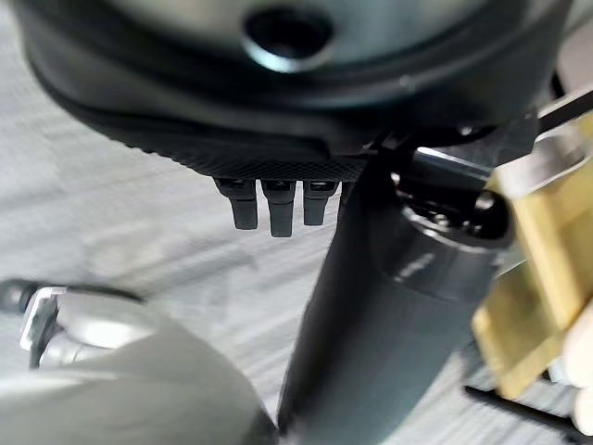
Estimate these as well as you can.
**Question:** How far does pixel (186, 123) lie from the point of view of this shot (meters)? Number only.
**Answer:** 0.055

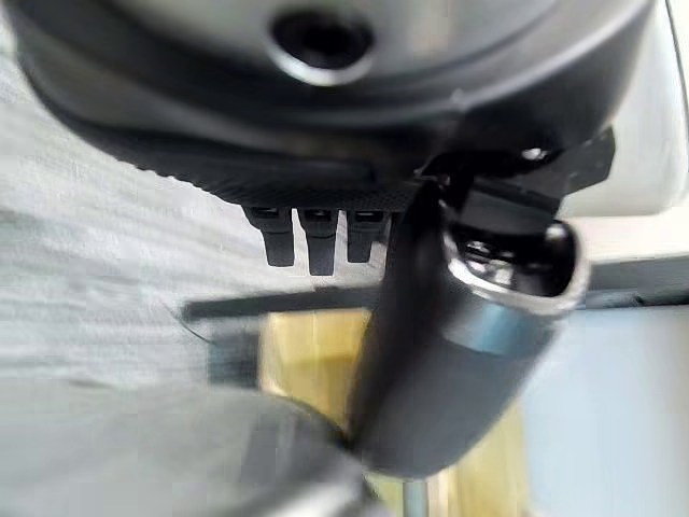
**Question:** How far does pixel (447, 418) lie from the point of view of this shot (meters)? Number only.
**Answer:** 0.063

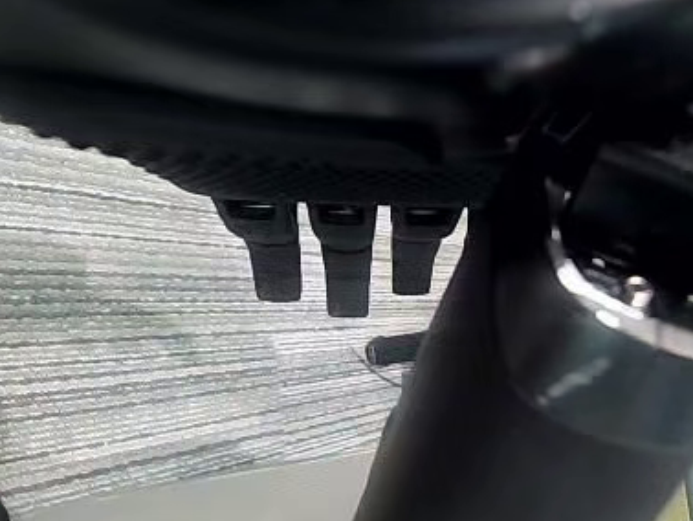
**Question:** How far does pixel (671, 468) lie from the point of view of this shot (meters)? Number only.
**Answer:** 0.056

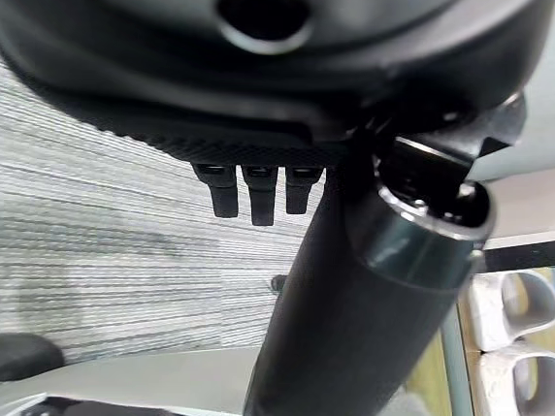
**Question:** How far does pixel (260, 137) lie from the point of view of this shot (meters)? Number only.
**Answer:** 0.065

